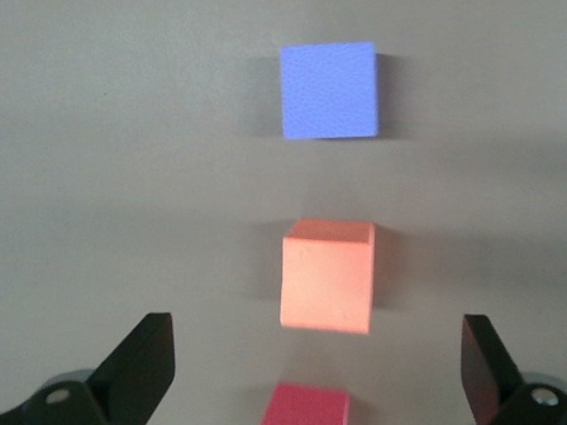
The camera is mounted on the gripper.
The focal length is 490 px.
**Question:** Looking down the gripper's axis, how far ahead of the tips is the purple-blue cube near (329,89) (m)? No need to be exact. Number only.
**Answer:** 0.16

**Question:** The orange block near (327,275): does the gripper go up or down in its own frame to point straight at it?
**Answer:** down

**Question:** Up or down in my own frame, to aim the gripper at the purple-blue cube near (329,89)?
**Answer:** up

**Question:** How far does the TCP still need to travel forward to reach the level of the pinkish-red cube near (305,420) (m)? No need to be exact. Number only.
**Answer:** 0.19

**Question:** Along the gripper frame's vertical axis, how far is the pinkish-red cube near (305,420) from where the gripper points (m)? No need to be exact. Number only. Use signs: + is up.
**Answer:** -0.15

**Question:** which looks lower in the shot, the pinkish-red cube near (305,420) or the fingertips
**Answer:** the pinkish-red cube near (305,420)

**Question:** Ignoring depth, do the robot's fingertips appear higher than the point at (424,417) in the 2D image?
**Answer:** yes

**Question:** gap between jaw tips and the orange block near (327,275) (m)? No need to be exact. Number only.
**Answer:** 0.17

